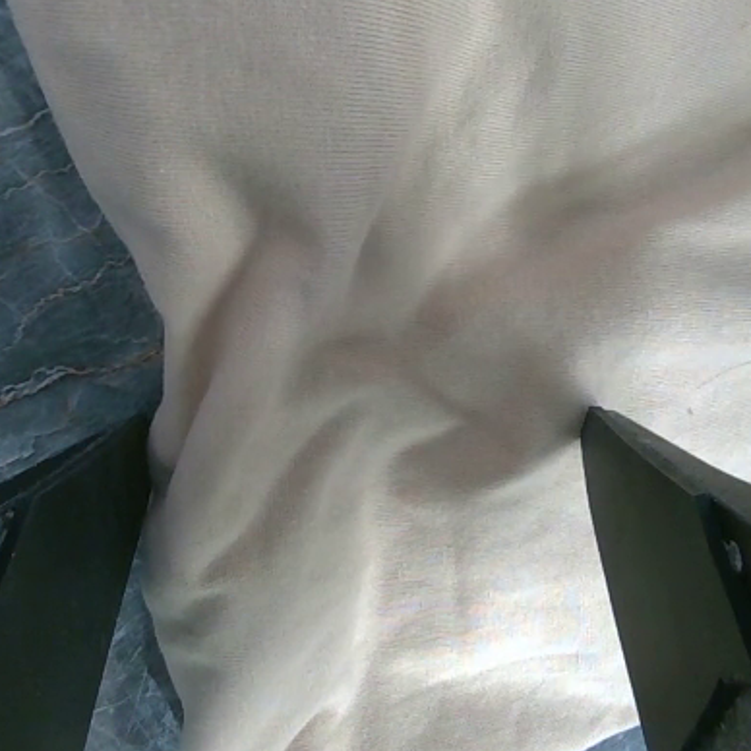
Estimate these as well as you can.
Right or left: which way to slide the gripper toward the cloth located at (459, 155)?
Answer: right
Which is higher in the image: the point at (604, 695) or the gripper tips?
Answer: the gripper tips
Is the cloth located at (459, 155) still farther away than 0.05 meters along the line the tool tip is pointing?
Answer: no
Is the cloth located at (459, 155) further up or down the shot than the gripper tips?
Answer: up
